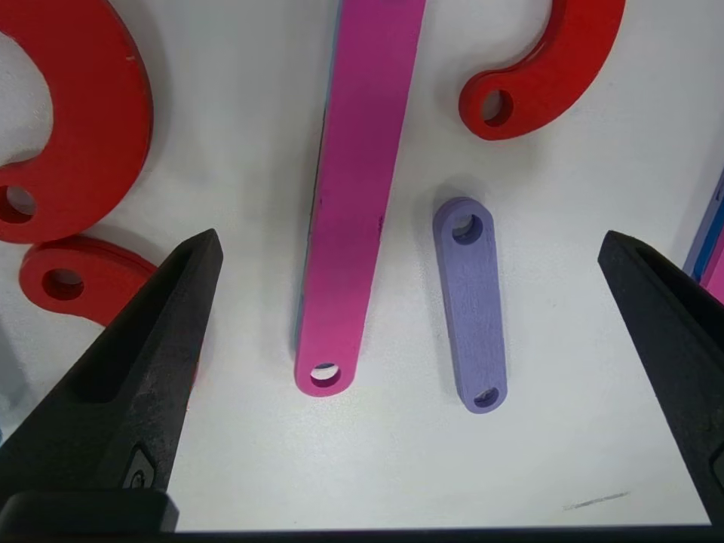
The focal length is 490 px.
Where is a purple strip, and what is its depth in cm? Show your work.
Location: (473, 302)
Endpoints: (445, 308), (500, 301)
Span in pixels = √((500 - 445)² + (308 - 301)²) = 55 px
Physical span ≈ 2.0 cm
Distance = focal length × physical span / span in pixels = 490 × 2.0 / 55 = 17.8 cm
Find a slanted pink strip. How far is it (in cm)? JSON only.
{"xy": [353, 189], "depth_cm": 13.5}
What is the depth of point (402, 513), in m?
0.212
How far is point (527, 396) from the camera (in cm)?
19.9
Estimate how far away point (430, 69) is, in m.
0.133
